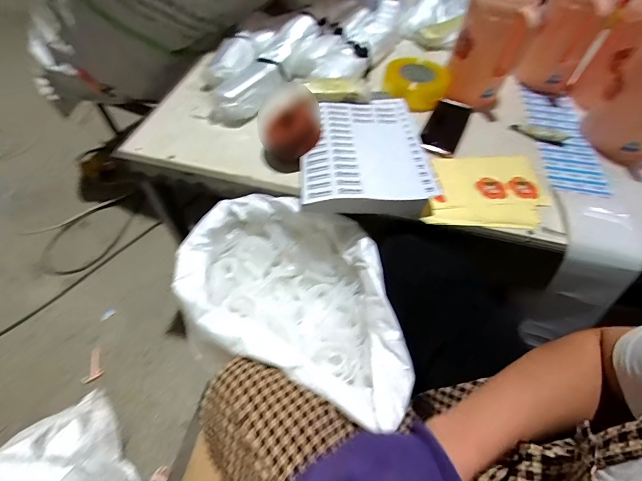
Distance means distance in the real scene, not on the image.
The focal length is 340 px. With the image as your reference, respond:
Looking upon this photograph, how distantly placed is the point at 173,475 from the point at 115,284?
60.4cm

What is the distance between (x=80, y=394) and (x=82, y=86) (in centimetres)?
88.4

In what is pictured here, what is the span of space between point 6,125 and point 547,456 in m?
2.108

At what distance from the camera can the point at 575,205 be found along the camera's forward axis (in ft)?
1.971

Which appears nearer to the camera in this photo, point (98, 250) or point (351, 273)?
point (351, 273)

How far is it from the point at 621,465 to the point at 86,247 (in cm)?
146.1

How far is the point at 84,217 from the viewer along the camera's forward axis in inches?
50.53

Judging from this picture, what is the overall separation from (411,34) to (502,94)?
11.72 inches

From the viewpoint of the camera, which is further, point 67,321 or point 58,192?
point 58,192

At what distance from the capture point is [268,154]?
603 mm

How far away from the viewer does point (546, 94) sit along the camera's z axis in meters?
0.755

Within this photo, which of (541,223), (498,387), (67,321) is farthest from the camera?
(67,321)

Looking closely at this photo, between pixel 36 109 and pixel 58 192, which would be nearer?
pixel 58 192

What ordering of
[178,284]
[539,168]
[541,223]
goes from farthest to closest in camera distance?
1. [539,168]
2. [541,223]
3. [178,284]

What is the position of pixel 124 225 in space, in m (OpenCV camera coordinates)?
(-0.737, -0.058, 1.286)

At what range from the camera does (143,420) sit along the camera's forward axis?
2.979 ft

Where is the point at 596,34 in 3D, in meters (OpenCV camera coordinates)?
(0.678, -0.508, 0.844)

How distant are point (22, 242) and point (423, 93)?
4.582 ft

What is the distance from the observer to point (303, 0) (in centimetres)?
94.6

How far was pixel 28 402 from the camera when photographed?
2.993 feet

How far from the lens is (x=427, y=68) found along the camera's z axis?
80.8 cm

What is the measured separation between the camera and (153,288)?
1.077 meters

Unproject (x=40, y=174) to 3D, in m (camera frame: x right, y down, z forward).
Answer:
(-1.123, -0.266, 1.372)
